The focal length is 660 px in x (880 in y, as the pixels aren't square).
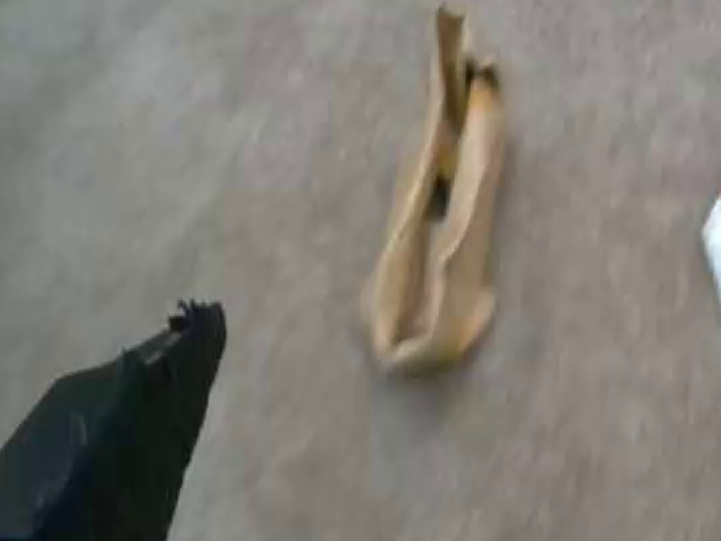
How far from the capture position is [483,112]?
0.378 m

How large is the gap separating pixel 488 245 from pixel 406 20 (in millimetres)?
193

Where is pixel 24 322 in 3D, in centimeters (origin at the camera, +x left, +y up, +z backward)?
(20.6, -2.5, -43.2)

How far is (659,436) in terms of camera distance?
306mm

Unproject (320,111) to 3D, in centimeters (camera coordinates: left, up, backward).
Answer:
(2.6, 8.5, -48.3)

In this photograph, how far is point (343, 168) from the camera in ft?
1.469

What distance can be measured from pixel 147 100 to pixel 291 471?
285 mm

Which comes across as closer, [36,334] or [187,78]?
[36,334]

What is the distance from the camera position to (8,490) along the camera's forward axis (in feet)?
0.266

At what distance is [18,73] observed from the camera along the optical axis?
57.8 centimetres

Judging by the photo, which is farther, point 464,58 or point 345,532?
point 464,58

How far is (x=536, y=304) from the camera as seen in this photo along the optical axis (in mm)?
361

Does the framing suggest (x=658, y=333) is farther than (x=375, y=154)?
No

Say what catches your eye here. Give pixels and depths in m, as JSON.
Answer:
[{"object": "tan paper scrap", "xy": [440, 206], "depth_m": 0.360}]

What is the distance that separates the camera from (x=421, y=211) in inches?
14.24

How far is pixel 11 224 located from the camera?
1.584 ft

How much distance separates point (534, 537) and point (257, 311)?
0.191 metres

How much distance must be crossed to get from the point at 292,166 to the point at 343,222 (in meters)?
0.058
